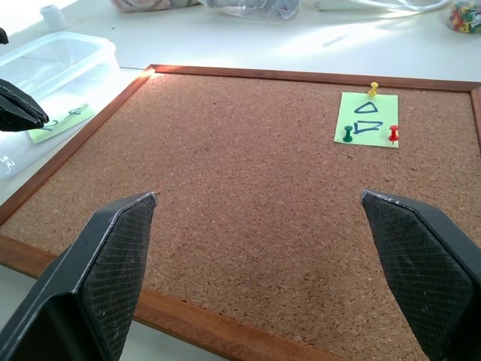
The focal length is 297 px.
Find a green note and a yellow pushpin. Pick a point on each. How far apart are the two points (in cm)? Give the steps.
Green note: at (367, 120), depth ≈ 26.7 cm
Yellow pushpin: at (373, 87), depth ≈ 28.7 cm
Offset across the image ≈ 3.9 cm
Depth offset = 28.7 − 26.7 = 2.0 cm
Total distance = √(offset across the image² + depth offset²) = √(3.9² + 2.0²) = 4.4 cm
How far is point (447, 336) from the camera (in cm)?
6.2
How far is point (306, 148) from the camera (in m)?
0.255
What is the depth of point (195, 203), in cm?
23.3
